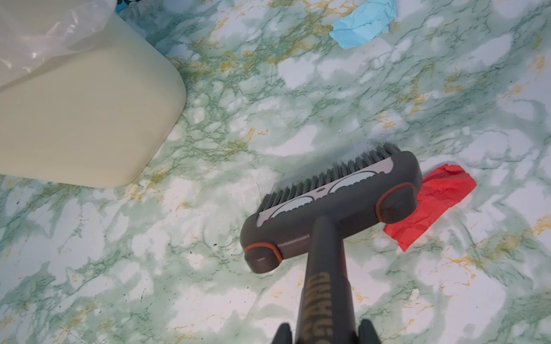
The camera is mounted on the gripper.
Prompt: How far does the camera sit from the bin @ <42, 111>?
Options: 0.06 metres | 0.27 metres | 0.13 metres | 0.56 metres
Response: 0.27 metres

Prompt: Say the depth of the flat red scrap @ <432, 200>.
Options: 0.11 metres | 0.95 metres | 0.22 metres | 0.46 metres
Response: 0.22 metres

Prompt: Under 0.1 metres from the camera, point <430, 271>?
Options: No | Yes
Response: No

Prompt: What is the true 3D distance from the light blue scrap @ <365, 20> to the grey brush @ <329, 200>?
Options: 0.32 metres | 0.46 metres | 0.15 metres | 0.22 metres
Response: 0.22 metres

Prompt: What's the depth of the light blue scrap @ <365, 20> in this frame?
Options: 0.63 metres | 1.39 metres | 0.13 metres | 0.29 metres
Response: 0.29 metres

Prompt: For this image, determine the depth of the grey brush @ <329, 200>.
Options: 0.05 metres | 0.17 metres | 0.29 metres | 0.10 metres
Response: 0.17 metres

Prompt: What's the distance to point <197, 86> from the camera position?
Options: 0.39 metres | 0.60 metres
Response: 0.39 metres

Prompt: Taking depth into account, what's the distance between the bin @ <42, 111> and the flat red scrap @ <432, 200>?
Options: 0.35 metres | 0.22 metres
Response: 0.35 metres

